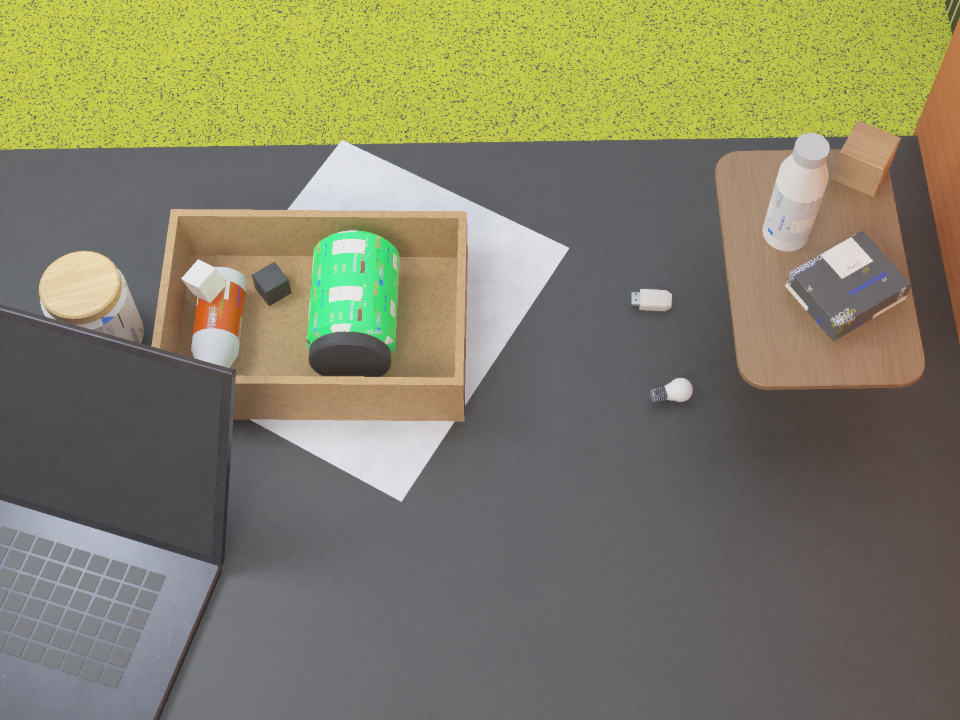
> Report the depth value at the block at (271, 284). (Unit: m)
It's roughly 1.49 m from the lens.
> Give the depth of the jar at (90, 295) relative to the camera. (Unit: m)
Maybe 1.40 m.
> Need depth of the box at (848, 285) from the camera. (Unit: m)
Close to 1.34 m.
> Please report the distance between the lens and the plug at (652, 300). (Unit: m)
Estimated at 1.50 m.
